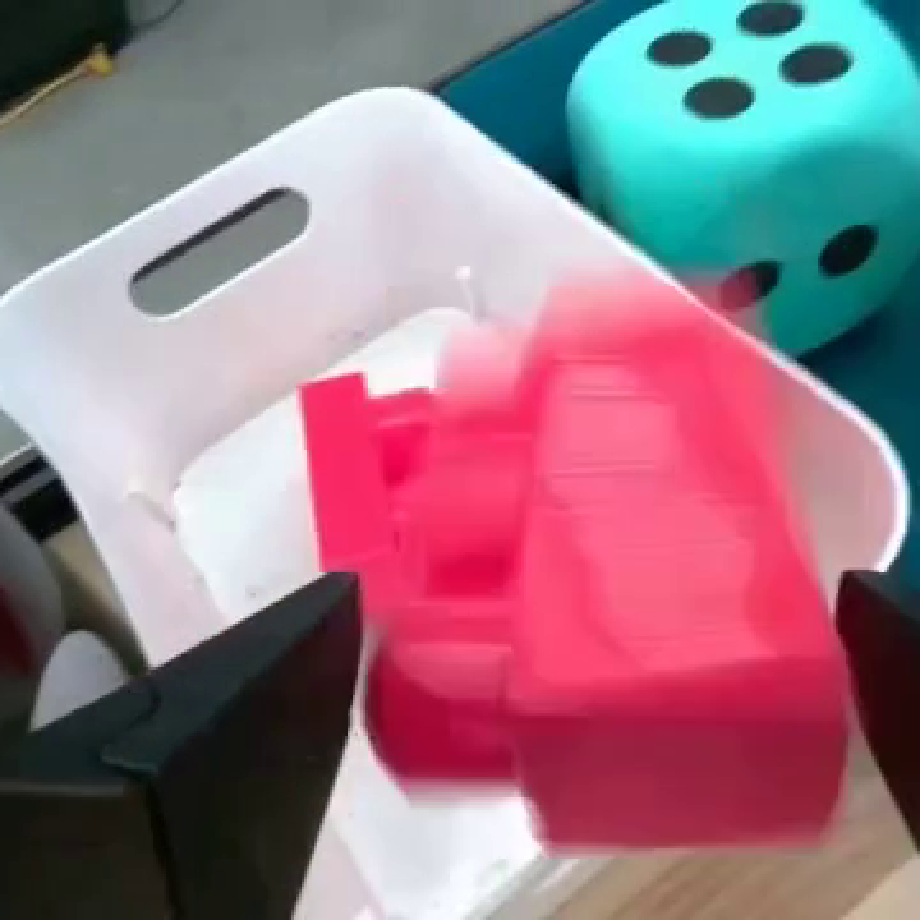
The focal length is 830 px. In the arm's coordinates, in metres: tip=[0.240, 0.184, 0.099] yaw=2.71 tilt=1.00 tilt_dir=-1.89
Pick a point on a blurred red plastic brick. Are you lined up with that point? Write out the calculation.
Blurred red plastic brick: at (596, 601)
Spot straight below the gripper: (613, 612)
Offset right in the picture ≈ -0.001 m
Offset up in the picture ≈ -0.004 m
Picture right, in the arm's axes = (cos(yaw), sin(yaw)) = (cos(2.71), sin(2.71)) = (-0.908, 0.418)
Picture up, in the arm's axes = (-sin(yaw), cos(yaw)) = (-0.418, -0.908)
Move = offset right × picture right + offset up × picture up = -0.001 × (-0.908, 0.418) + (-0.004) × (-0.418, -0.908) = (0.003, 0.003) m
Goal = tip + move = (0.240, 0.184) + (0.003, 0.003) = (0.243, 0.187) m
Length of the move = √(0.003² + 0.003²) = 0.004 m
Lined up (within 0.02 m)? 0.004 < 0.02, so yes
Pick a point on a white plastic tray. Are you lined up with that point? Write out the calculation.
White plastic tray: at (228, 284)
Spot straight below the gripper: (613, 612)
Offset right in the picture ≈ -0.111 m
Offset up in the picture ≈ 0.140 m
Picture right, in the arm's axes = (cos(yaw), sin(yaw)) = (cos(2.71), sin(2.71)) = (-0.908, 0.418)
Picture up, in the arm's axes = (-sin(yaw), cos(yaw)) = (-0.418, -0.908)
Move = offset right × picture right + offset up × picture up = -0.111 × (-0.908, 0.418) + 0.140 × (-0.418, -0.908) = (0.042, -0.174) m
Goal = tip + move = (0.240, 0.184) + (0.042, -0.174) = (0.282, 0.010) m
Length of the move = √(0.042² + (-0.174)²) = 0.179 m
Lined up (within 0.02 m)? 0.179 ≥ 0.02, so no
